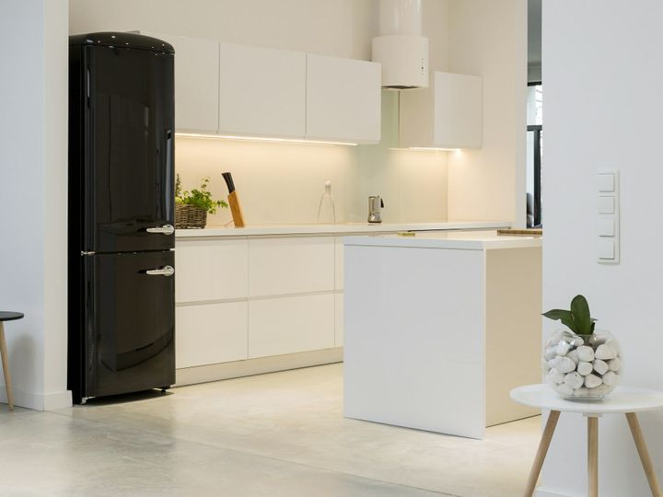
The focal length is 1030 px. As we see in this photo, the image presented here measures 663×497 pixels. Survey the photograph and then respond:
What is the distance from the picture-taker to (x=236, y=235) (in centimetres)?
608

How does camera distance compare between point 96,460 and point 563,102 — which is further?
point 96,460

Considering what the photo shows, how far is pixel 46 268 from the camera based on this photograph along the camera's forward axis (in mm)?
5195

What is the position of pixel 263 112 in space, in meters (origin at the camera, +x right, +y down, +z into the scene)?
(-0.43, -0.87, 6.57)

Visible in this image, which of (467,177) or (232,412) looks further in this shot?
(467,177)

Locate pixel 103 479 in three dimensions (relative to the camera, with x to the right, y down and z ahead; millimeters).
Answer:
(-855, 866, 3855)

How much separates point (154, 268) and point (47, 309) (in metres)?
0.60

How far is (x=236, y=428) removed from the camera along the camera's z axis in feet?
15.6

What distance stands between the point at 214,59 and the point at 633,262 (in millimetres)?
3606

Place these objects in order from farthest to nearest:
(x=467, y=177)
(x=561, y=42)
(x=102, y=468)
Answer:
(x=467, y=177) > (x=102, y=468) > (x=561, y=42)

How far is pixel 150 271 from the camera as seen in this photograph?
5.45 metres

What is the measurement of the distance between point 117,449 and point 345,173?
380 cm

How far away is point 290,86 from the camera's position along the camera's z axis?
6719mm

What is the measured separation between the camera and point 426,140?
311 inches

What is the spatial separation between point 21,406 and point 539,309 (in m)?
2.68

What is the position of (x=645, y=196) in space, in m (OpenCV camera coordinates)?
(0.98, -0.16, 3.20)

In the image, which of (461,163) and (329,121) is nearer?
(329,121)

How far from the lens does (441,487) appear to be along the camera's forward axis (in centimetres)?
373

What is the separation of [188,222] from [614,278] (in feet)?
10.6

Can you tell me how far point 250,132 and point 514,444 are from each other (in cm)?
293

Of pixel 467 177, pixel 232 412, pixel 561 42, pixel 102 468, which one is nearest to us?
pixel 561 42

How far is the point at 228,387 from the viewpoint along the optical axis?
5.85 metres

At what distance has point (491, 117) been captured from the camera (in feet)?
27.0
